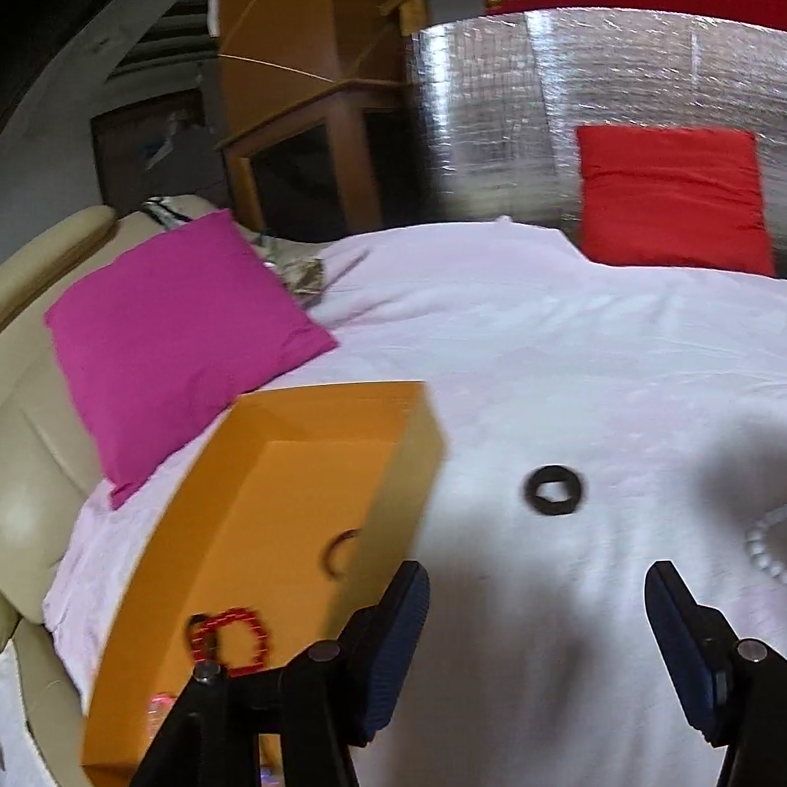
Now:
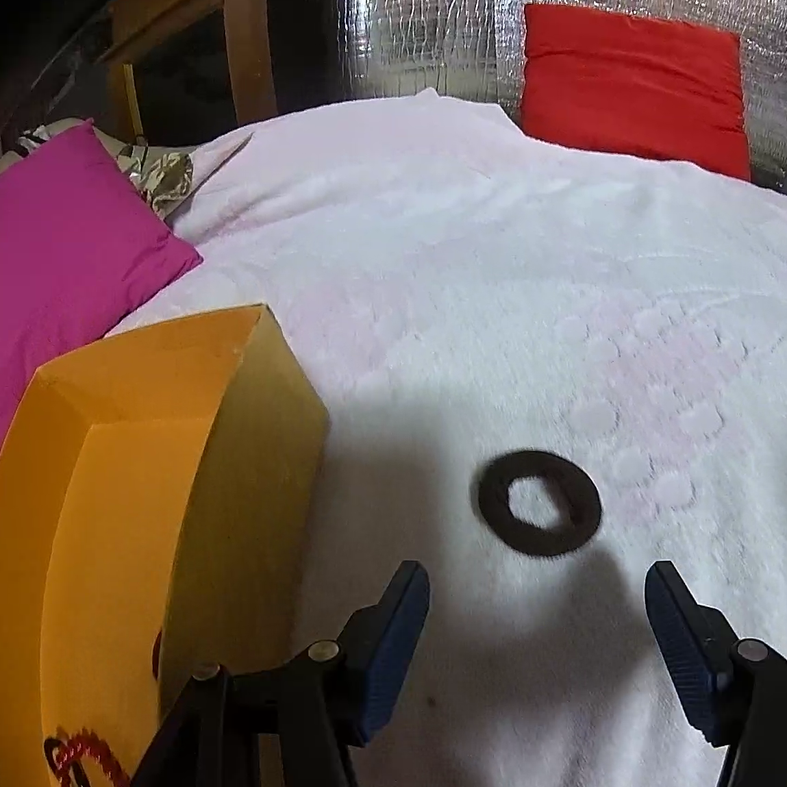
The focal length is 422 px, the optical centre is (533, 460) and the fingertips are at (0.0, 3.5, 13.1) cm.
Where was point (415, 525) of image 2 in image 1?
[482, 508]
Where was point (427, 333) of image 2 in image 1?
[503, 405]
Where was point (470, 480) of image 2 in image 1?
[520, 483]
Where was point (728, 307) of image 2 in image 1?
[698, 384]
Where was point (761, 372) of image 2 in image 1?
[710, 423]
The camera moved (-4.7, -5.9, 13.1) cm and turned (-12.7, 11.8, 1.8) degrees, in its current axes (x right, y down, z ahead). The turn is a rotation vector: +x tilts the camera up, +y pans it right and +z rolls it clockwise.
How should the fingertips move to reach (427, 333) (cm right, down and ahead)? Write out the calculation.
Same point in image 1: (503, 405)
Lens distortion: too large to triangulate
Depth ≈ 20.3 cm
Right of the camera ≈ -5.4 cm
Down from the camera ≈ -6.5 cm
Offset = (right, down, depth) - fingertips = (-5.4, -6.5, 20.3) - (0.0, 3.5, 13.1) = (-5.4, -10.0, 7.2) cm
If I closed now, would that point be between the fingertips? no
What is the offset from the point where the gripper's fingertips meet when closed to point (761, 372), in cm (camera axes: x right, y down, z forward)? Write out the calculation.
Same point in image 1: (710, 423)
Lens distortion: too large to triangulate
Depth ≈ 19.9 cm
Right of the camera ≈ 12.2 cm
Down from the camera ≈ -4.8 cm
Offset = (right, down, depth) - fingertips = (12.2, -4.8, 19.9) - (0.0, 3.5, 13.1) = (12.2, -8.3, 6.8) cm
If I closed now, would that point be between the fingertips? no
